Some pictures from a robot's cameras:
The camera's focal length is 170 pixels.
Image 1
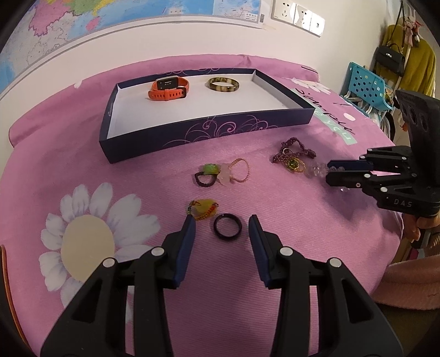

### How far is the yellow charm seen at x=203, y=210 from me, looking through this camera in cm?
12.9

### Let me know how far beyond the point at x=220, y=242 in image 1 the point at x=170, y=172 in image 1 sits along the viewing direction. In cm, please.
3.7

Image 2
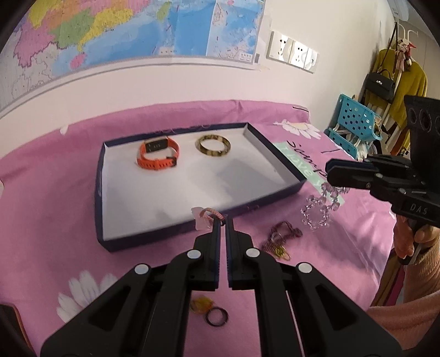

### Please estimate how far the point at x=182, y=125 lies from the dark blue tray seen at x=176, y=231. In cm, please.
27.9

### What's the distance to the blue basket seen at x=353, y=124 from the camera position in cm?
64.9

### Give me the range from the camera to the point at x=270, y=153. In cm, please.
31.7

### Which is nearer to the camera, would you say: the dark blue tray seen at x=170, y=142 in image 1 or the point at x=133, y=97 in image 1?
dark blue tray seen at x=170, y=142 in image 1

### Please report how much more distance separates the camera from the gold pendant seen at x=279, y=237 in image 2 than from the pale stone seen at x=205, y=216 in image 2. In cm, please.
6.6

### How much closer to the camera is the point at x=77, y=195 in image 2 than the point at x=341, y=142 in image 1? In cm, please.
4.3

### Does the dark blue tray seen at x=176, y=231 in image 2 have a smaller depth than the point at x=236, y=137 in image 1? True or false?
true

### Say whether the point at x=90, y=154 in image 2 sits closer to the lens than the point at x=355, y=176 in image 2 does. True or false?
false

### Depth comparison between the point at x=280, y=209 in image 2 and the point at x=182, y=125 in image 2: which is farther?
point at x=182, y=125 in image 2

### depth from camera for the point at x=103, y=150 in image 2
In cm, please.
22.9

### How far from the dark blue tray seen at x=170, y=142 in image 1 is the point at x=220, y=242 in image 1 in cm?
11.4

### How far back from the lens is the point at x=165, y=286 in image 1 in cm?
6.6

